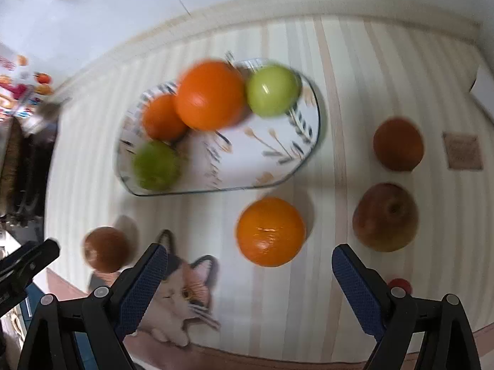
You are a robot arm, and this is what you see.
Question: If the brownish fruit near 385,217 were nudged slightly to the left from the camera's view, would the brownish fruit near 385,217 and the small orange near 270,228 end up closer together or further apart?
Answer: closer together

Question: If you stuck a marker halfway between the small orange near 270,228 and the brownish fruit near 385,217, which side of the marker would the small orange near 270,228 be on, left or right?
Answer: left

